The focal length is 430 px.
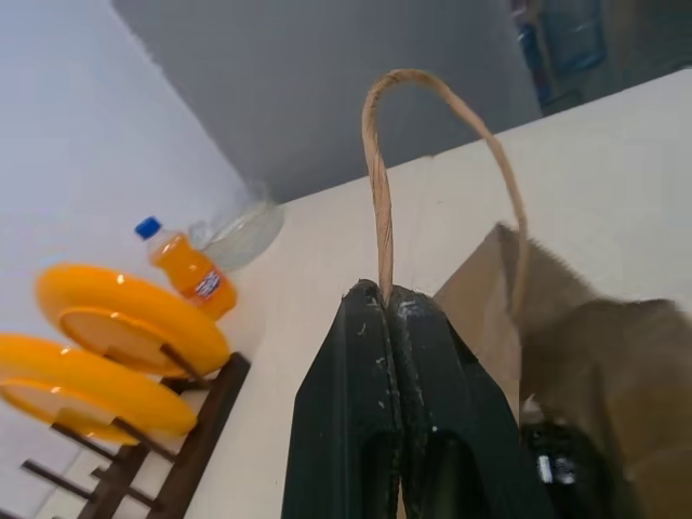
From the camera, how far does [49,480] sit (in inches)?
14.73

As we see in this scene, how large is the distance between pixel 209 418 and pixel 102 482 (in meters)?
0.13

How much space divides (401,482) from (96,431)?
1.377ft

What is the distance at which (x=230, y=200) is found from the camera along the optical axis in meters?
0.76

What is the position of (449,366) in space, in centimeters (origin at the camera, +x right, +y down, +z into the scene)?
(1.6, 1.6, 6.7)

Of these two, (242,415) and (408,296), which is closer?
(408,296)

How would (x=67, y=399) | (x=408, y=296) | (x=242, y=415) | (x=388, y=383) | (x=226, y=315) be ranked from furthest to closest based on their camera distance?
1. (x=226, y=315)
2. (x=242, y=415)
3. (x=67, y=399)
4. (x=408, y=296)
5. (x=388, y=383)

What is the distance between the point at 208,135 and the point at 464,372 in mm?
790

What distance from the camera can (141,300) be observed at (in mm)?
344

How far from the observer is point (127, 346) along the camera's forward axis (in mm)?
406

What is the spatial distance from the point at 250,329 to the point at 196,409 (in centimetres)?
11.0

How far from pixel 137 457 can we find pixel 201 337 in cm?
15.5

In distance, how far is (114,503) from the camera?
395mm

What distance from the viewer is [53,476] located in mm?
377

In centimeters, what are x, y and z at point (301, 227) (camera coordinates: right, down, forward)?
(-6.8, -5.1, 63.6)

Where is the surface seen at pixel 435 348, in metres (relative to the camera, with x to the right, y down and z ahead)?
(0.014, 0.014, 0.070)

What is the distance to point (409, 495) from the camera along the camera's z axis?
6.3 centimetres

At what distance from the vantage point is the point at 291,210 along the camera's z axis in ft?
2.31

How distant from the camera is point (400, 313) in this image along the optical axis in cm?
7.9

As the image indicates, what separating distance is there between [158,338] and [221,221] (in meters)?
0.35

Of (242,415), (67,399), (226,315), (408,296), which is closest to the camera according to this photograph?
(408,296)

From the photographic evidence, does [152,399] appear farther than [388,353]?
Yes

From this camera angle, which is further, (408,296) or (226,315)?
(226,315)
